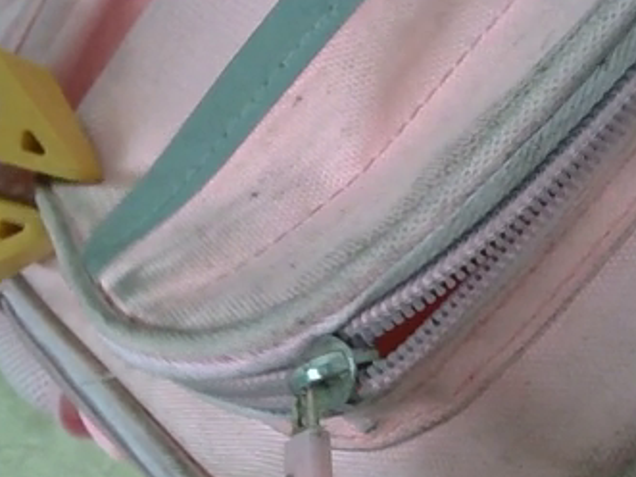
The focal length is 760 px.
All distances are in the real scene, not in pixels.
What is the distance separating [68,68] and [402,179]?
140 mm

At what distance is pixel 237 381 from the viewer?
120mm

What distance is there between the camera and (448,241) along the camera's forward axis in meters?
0.103

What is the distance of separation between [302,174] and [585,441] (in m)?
0.060

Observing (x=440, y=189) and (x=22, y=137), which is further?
(x=22, y=137)

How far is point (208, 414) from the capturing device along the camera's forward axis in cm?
15.3

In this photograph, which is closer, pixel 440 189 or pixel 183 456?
pixel 440 189

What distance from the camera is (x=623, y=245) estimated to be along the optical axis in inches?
4.41

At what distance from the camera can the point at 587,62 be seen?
98 mm

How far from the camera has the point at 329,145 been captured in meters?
0.120

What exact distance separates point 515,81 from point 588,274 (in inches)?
1.24

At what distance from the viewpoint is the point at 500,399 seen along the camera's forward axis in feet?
0.382

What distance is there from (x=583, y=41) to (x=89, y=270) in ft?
0.332

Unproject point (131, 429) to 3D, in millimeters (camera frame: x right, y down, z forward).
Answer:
(-43, 44, 173)

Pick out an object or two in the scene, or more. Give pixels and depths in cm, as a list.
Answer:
- metal slider [325,374]: 10.8 cm

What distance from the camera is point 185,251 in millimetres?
134

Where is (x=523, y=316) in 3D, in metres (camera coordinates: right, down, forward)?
(0.031, 0.012, 0.114)

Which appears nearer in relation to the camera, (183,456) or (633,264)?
(633,264)
